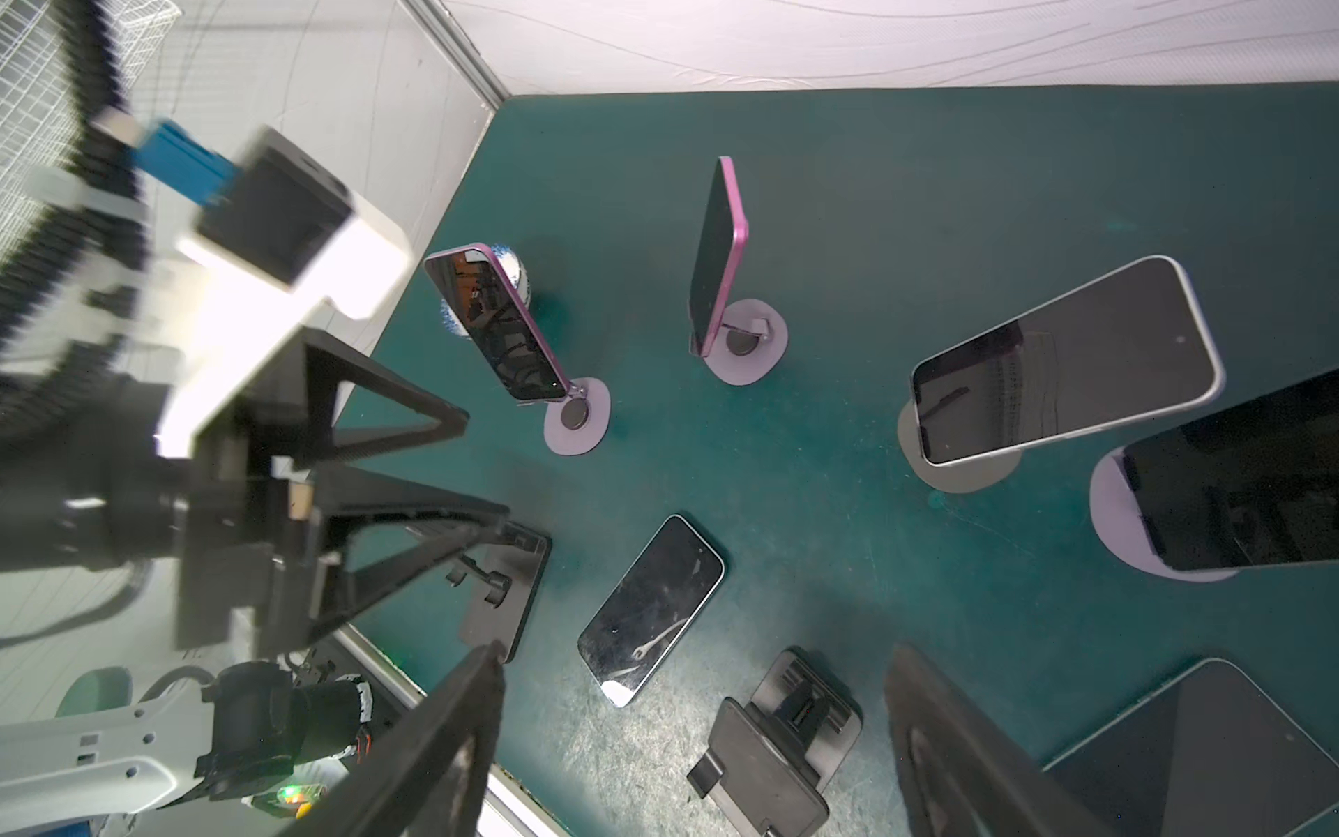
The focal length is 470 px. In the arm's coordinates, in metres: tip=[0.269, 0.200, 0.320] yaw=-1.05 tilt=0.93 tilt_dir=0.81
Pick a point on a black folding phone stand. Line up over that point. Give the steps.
Black folding phone stand: pixel (778, 742)
Where the gripper would land: (833, 642)
Offset right in the image: about -0.023 m
Offset up in the image: about -0.044 m
Image right, in the arm's axes = (cos(yaw), sin(yaw)) = (cos(-1.05), sin(-1.05)) = (0.498, -0.867)
Image up, in the arm's axes = (-sin(yaw), cos(yaw)) = (0.867, 0.498)
Move = offset right * image right + offset up * image up = -0.023 * (0.498, -0.867) + (-0.044) * (0.867, 0.498) = (-0.050, -0.002) m
New position = tip + move = (0.269, 0.200) + (-0.050, -0.002) = (0.219, 0.198) m
Distance to move = sqrt((-0.050)^2 + (-0.002)^2) = 0.050 m
Lined up already (within 0.02 m)? 0.050 >= 0.02, so no
